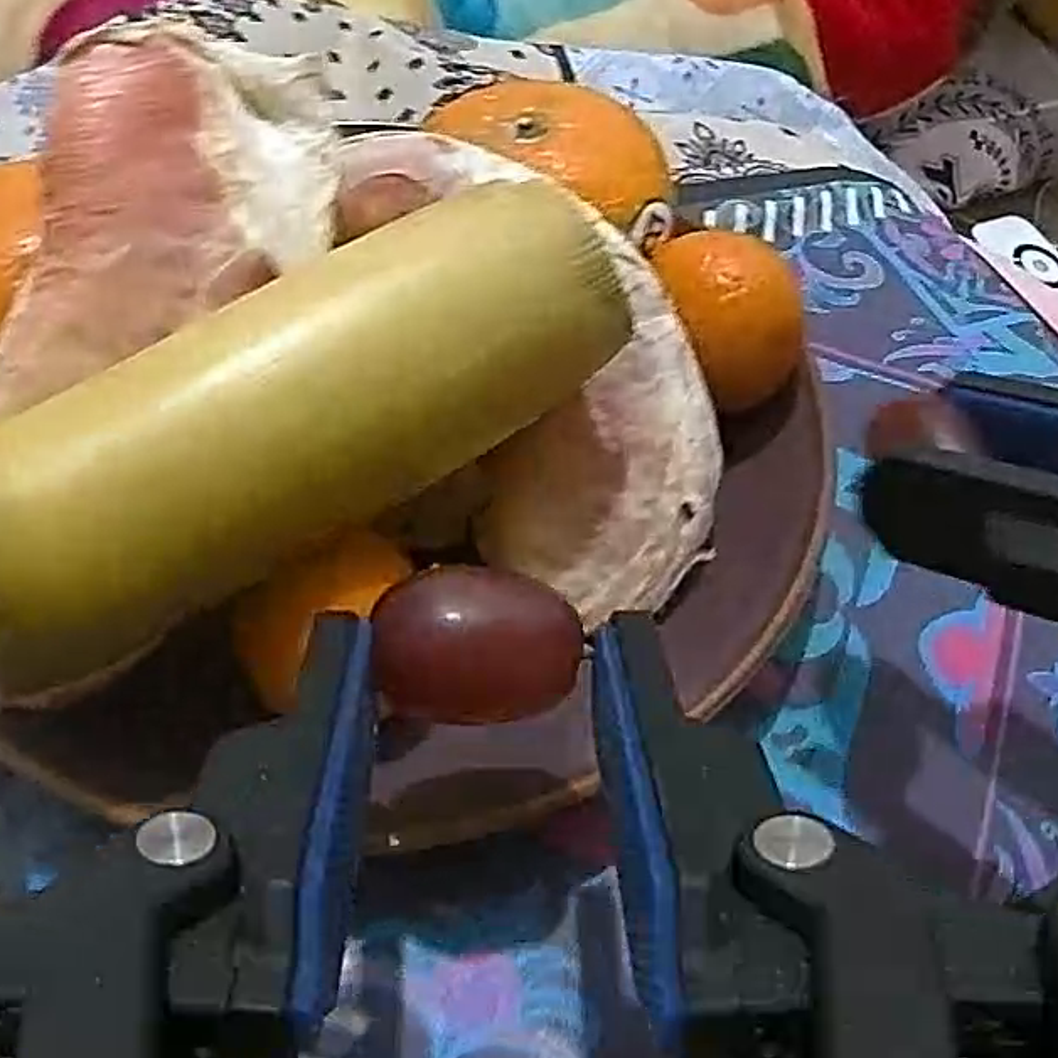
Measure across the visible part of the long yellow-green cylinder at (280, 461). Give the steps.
Physical size ≈ 3.5 cm
Edges: (207, 315), (323, 545)
Apparent size = √((323 - 207)² + (545 - 315)²) = 258 px
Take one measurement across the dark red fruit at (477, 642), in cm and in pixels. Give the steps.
Physical size ≈ 1.9 cm
Edges: (477, 566), (477, 726)
Apparent size = 726 - 566 = 160 px
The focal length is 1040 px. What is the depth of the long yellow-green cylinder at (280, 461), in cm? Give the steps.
Distance from the camera = focal length × physical size / apparent size = 1040 × 3.5 / 258 = 14.1 cm
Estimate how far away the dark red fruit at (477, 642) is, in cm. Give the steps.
Distance from the camera = focal length × physical size / apparent size = 1040 × 1.9 / 160 = 12.3 cm
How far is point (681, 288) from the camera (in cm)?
19.7
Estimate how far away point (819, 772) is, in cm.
17.1
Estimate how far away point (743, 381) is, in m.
0.199
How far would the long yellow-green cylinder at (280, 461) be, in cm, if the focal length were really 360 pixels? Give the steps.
Distance from the camera = focal length × physical size / apparent size = 360 × 3.5 / 258 = 4.9 cm
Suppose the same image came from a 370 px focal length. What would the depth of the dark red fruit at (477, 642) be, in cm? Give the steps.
Distance from the camera = focal length × physical size / apparent size = 370 × 1.9 / 160 = 4.4 cm
